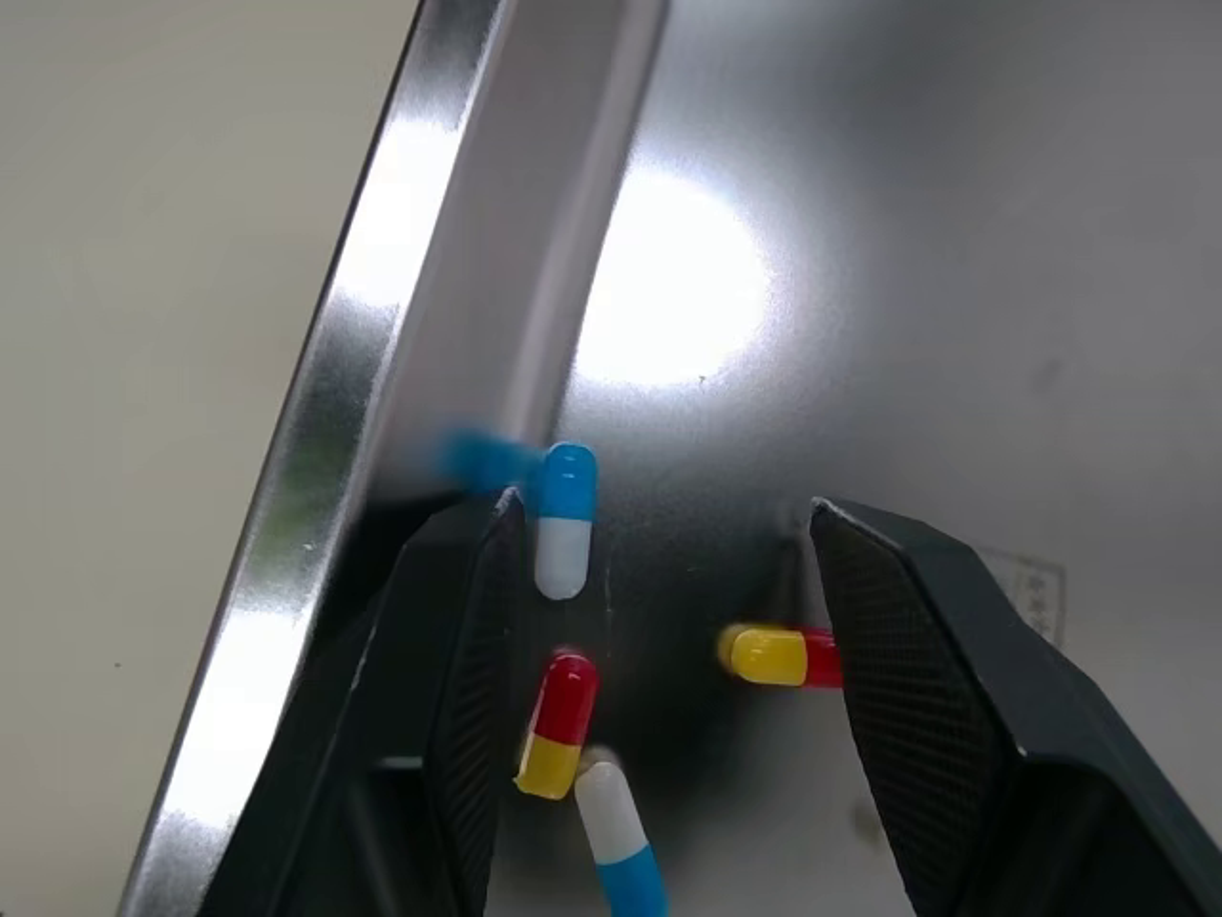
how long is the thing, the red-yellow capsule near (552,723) I'd say 0.019 metres.
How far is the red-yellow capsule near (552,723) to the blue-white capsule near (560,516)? Approximately 0.027 metres.
